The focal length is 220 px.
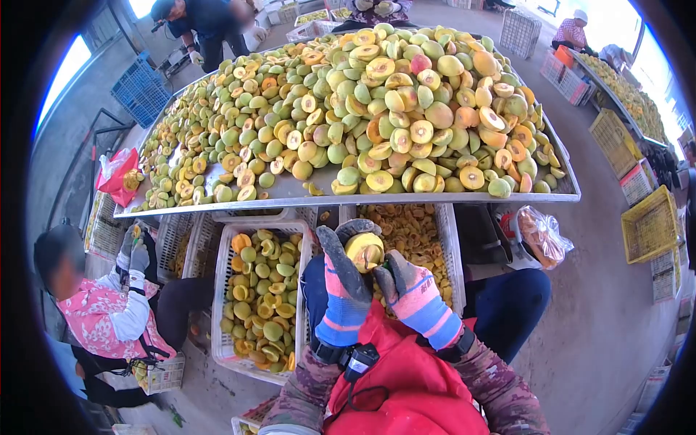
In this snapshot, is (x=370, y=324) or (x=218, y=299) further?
(x=218, y=299)

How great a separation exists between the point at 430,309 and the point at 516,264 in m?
0.696

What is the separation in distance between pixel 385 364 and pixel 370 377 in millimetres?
41

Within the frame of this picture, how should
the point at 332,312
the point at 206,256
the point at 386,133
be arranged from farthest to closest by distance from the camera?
the point at 206,256 > the point at 386,133 > the point at 332,312

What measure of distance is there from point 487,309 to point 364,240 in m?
0.384

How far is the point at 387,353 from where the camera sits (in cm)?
41.0

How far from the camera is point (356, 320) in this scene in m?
0.274

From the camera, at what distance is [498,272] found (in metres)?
0.845

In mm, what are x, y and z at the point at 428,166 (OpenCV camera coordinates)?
(148, -126, 503)

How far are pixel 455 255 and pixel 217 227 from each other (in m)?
1.044

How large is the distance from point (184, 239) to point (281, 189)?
0.845 metres

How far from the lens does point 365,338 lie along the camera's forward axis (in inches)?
16.93

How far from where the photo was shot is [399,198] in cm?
49.9

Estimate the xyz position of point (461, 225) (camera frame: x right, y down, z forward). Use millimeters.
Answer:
(364, 21, 795)

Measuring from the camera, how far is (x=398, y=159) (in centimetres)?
51.0

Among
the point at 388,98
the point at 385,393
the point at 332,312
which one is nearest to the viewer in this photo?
the point at 332,312

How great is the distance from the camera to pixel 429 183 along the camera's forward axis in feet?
1.645

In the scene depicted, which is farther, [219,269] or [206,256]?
[206,256]

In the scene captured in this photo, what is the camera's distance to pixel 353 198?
1.687 feet

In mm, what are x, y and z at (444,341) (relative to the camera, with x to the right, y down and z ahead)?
(109, 169, 264)

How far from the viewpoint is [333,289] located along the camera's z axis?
0.263 metres

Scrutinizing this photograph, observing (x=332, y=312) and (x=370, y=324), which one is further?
(x=370, y=324)

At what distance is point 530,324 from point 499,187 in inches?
12.62
